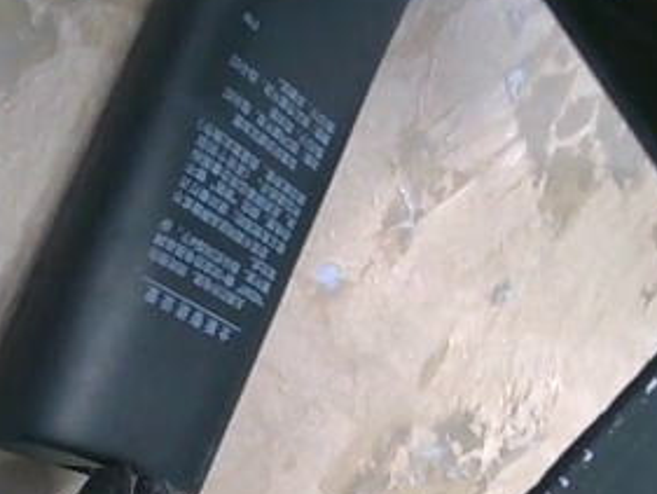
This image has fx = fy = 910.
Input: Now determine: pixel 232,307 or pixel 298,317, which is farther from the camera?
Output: Pixel 298,317
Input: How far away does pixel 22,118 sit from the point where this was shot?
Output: 5.4 inches
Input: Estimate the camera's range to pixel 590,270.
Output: 11.2 inches
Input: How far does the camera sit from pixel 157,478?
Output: 5.8 inches
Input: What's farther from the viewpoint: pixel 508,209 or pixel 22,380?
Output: Pixel 508,209
